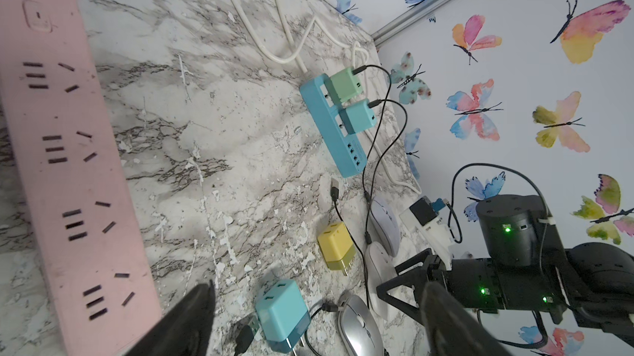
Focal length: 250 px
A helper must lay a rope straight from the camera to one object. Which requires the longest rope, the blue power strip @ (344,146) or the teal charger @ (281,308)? The blue power strip
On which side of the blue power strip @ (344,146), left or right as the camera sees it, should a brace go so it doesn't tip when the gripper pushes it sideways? Right
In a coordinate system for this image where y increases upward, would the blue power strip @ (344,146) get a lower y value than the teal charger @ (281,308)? No
